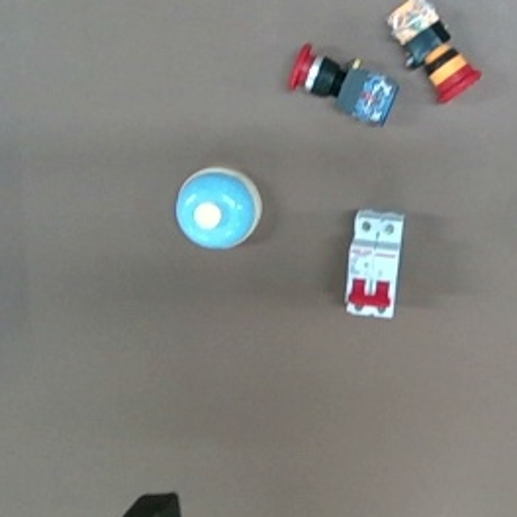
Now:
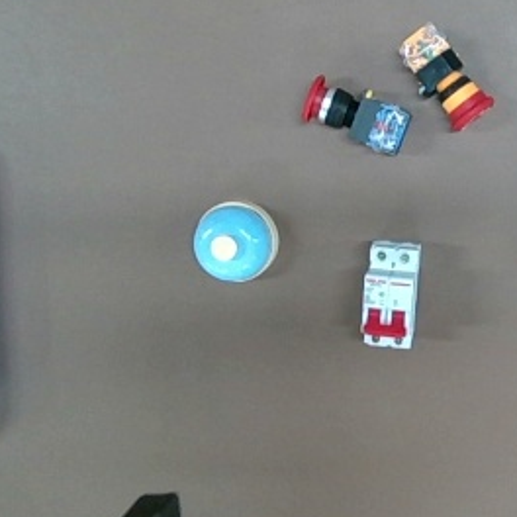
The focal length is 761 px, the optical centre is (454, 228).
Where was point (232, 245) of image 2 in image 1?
[215, 212]
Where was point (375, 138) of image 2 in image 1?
[361, 108]
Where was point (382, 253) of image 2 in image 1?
[367, 224]
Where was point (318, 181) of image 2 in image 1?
[302, 149]
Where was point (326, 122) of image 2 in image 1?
[312, 91]
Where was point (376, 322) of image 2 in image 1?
[361, 291]
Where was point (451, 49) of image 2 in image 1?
[440, 21]
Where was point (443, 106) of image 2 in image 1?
[430, 78]
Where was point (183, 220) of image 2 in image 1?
[164, 185]
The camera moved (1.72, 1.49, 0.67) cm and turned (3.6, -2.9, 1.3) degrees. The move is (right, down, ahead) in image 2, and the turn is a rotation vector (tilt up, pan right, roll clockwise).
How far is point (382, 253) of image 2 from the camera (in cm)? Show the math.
In image 1: (367, 224)
Lens distortion: small
With the camera's turn undone = (367, 224) rotated by (-3.6, 2.9, -1.3) degrees = (406, 273)
Shift in x = 406 − 382 = 24 px
Pixels from centre = 406 − 454 = -48 px
Depth = (focal length × move right − pixels from centre × move ahead) / shift = (761 × 1.72 − (-48) × 0.67) / 24 = (1308.92 − (-32.16)) / 24 = 1341.08 / 24 = 55.9 cm
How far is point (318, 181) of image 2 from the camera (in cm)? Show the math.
In image 1: (302, 149)
Lens distortion: small
With the camera's turn undone = (302, 149) rotated by (-3.6, 2.9, -1.3) degrees = (341, 201)
Shift in x = 341 − 318 = 23 px
Pixels from centre = 341 − 454 = -113 px
Depth = (focal length × move right − pixels from centre × move ahead) / shift = (761 × 1.72 − (-113) × 0.67) / 23 = (1308.92 − (-75.71)) / 23 = 1384.63 / 23 = 60.2 cm
